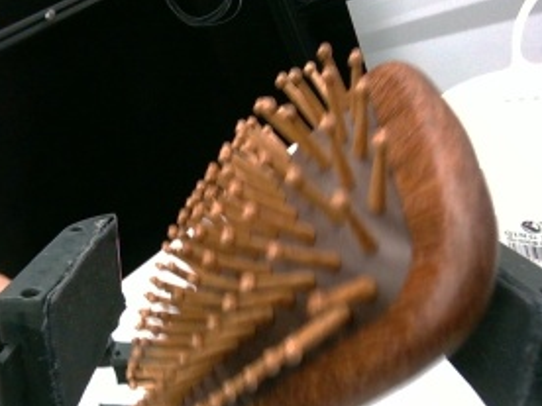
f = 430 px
Work out how far the spot at pixel <32, 55> is from the camera's viewpoint.
(A) 3.7 feet (B) 2.4 feet
(A) 3.7 feet
Depth comparison between the spot at pixel <509, 197> and the spot at pixel <163, 40>: which is farther?
(A) the spot at pixel <163, 40> (B) the spot at pixel <509, 197>
(A) the spot at pixel <163, 40>
Camera distance of the spot at pixel <201, 18>?
(A) 4.7 feet (B) 9.9 feet (C) 2.2 feet (D) 20.8 feet
(A) 4.7 feet
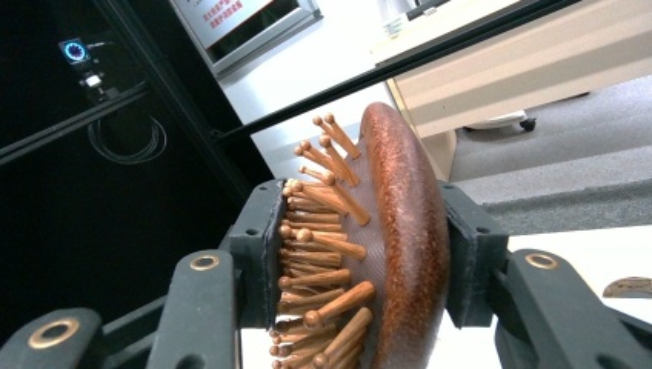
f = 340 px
Work out how far the spot at pixel <105, 191> is from the camera's viewpoint.
(A) 1.9 feet (B) 0.9 feet (C) 0.4 feet (D) 4.1 feet
(D) 4.1 feet
Depth comparison between the spot at pixel <174, 305> and the spot at pixel <269, 151>: which is farther?
(A) the spot at pixel <174, 305> (B) the spot at pixel <269, 151>
(B) the spot at pixel <269, 151>
Camera distance of the spot at pixel <60, 42>?
(A) 2.3 feet (B) 3.7 feet
(B) 3.7 feet
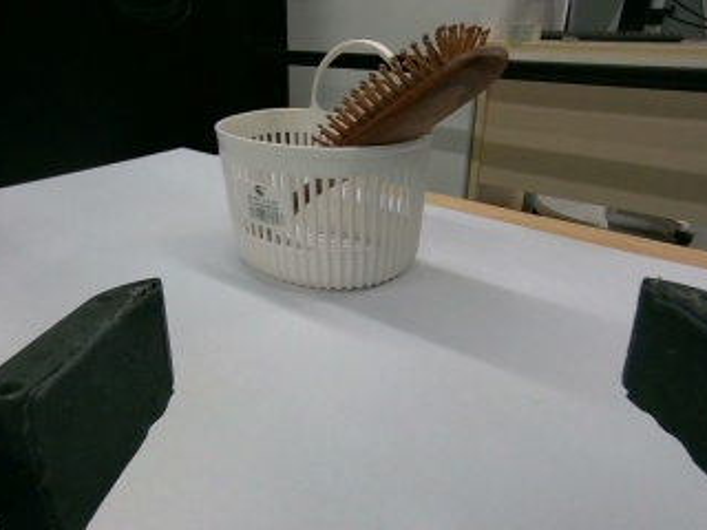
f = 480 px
Work out how far the spot at pixel <705, 195> is from the camera's viewpoint.
(A) 8.3 feet (B) 4.0 feet
(B) 4.0 feet
Depth comparison between the spot at pixel <610, 91> and the spot at pixel <261, 442>: which is farther?
(A) the spot at pixel <610, 91> (B) the spot at pixel <261, 442>
(A) the spot at pixel <610, 91>
Camera distance of the spot at pixel <595, 107>?
(A) 2.1 feet (B) 4.2 feet (C) 16.6 feet (D) 8.4 feet
(B) 4.2 feet
